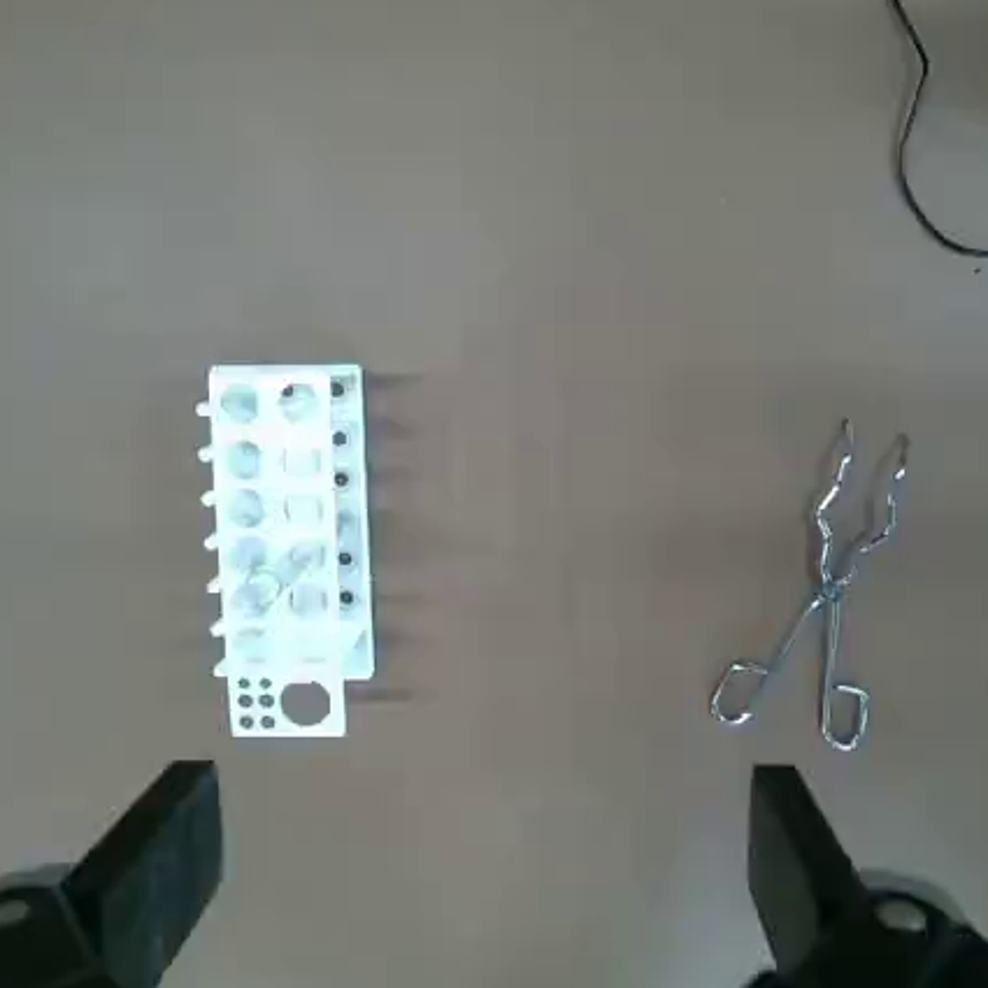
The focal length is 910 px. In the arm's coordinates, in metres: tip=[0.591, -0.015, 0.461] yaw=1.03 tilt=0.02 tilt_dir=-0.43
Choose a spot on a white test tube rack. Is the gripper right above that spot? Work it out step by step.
White test tube rack: at (282, 552)
Where the gripper would land: (536, 458)
Error right in the image: about -0.148 m
Error up in the image: about -0.043 m
Image right, in the arm's axes = (cos(yaw), sin(yaw)) = (cos(1.03), sin(1.03)) = (0.515, 0.857)
Image up, in the arm's axes = (-sin(yaw), cos(yaw)) = (-0.857, 0.515)
Move = error right * image right + error up * image up = -0.148 * (0.515, 0.857) + (-0.043) * (-0.857, 0.515) = (-0.039, -0.149) m
New position = tip + move = (0.591, -0.015) + (-0.039, -0.149) = (0.552, -0.164) m
Distance to move = sqrt((-0.039)^2 + (-0.149)^2) = 0.154 m
Lined up (within 0.02 m)? 0.154 >= 0.02, so no
